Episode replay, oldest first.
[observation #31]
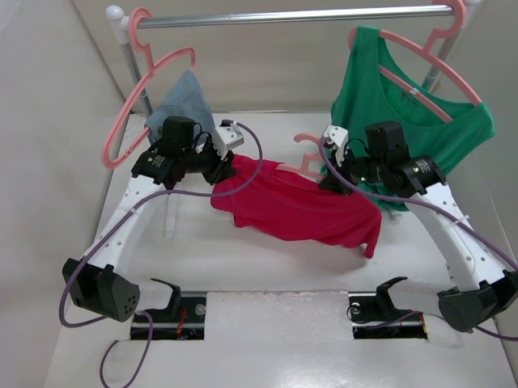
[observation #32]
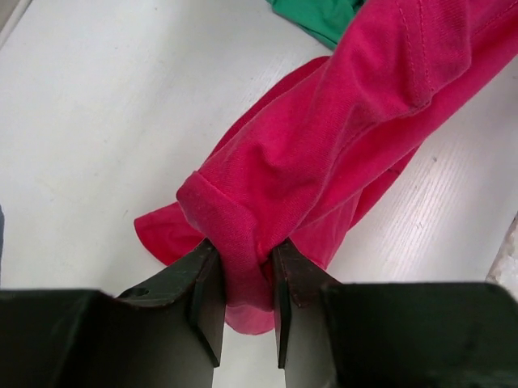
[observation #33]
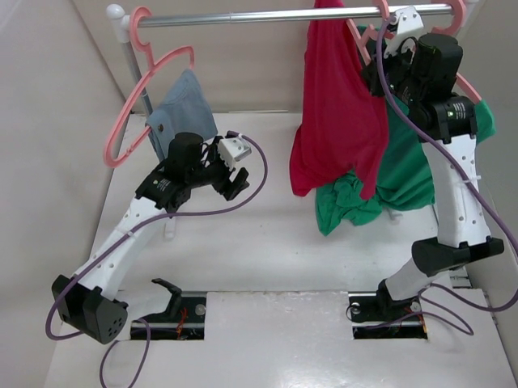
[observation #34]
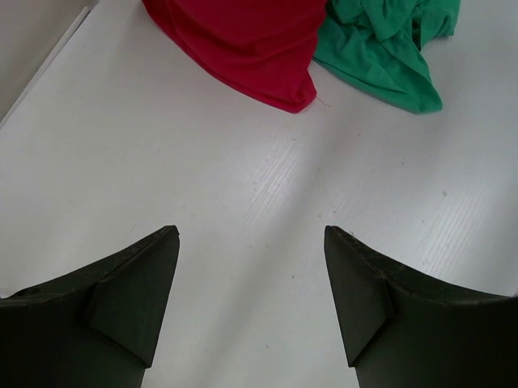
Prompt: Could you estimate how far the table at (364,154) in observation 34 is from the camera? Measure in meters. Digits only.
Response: 0.399

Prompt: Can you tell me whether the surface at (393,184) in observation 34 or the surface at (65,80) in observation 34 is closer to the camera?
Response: surface at (393,184) in observation 34

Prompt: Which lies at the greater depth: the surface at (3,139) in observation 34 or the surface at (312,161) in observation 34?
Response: surface at (3,139) in observation 34

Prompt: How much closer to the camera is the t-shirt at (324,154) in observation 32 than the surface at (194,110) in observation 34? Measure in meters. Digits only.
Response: 0.321

